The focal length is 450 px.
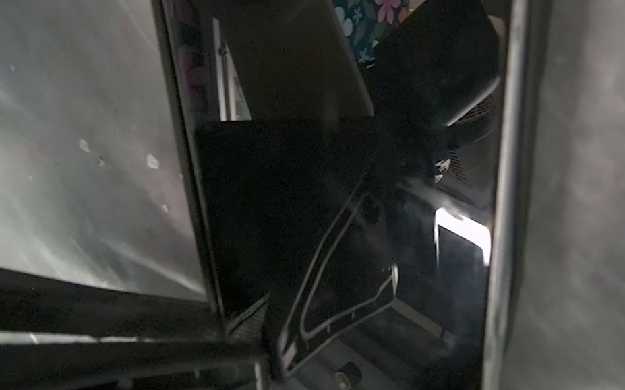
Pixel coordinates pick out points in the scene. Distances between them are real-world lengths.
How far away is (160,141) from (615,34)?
106mm

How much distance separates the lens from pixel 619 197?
6.9 centimetres

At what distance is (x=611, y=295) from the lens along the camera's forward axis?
7.4 centimetres

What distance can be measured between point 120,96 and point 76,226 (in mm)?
56

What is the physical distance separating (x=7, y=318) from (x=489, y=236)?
10.6cm

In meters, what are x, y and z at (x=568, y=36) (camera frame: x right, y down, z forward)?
(0.040, -0.023, 0.067)

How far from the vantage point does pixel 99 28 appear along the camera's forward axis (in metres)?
0.125

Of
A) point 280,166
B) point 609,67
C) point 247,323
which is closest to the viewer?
point 609,67

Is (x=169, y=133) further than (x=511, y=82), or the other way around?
(x=169, y=133)

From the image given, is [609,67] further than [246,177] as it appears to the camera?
No

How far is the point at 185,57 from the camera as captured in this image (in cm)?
10.4

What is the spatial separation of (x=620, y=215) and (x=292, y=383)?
86 mm

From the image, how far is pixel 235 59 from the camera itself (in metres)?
0.098

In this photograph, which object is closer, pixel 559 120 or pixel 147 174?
pixel 559 120

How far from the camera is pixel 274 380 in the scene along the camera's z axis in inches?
4.69

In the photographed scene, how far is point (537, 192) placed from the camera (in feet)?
0.251

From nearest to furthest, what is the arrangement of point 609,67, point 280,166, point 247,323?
point 609,67 → point 280,166 → point 247,323

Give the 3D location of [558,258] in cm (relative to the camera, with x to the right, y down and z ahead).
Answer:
(4.6, 1.1, 7.8)

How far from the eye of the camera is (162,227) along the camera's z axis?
14.0cm

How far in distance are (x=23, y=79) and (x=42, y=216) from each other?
0.152ft

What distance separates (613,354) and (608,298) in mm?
12

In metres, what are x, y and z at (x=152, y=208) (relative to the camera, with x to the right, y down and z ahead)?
(-0.044, 0.004, 0.139)

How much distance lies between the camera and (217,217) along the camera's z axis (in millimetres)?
116
